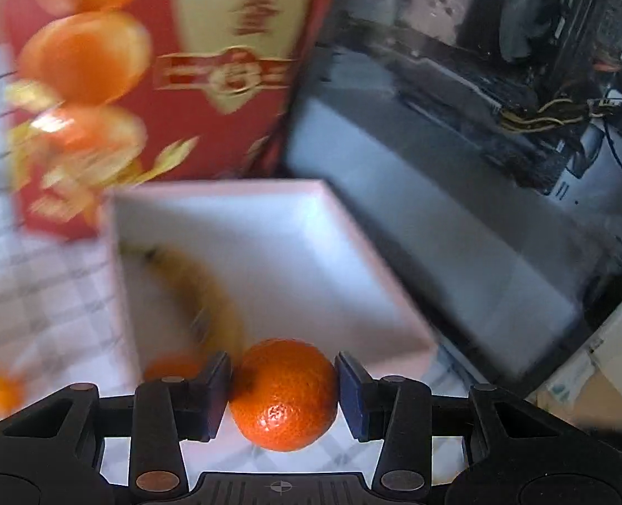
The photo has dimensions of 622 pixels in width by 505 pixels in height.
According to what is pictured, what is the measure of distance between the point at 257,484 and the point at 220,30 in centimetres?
29.5

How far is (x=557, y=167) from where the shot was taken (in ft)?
1.197

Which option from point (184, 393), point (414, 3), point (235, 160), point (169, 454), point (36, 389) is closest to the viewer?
point (169, 454)

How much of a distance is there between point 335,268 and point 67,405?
0.314m

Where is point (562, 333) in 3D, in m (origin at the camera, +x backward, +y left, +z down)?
(-0.258, -0.183, 0.057)

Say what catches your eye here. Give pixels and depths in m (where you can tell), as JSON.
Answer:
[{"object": "open pink box", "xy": [391, 286], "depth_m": 0.318}, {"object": "tangerine", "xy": [285, 403], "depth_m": 0.124}, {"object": "computer case", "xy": [528, 77], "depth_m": 0.298}, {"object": "small orange fruit", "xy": [173, 369]}, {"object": "banana", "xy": [201, 294], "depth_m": 0.288}]

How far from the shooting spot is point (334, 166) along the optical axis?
402 millimetres

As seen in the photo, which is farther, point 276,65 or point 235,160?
point 235,160

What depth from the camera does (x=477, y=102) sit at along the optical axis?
319mm

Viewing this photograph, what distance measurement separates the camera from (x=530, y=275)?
0.274 meters

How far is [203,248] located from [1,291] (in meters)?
0.182

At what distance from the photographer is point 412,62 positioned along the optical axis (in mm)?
362

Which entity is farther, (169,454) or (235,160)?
(235,160)

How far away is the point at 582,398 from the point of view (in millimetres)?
360

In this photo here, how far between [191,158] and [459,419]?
294mm

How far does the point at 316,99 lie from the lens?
0.401 metres

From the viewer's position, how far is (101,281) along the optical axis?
1.014ft

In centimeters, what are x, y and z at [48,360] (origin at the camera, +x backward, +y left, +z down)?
(-24.3, 18.1, 7.5)
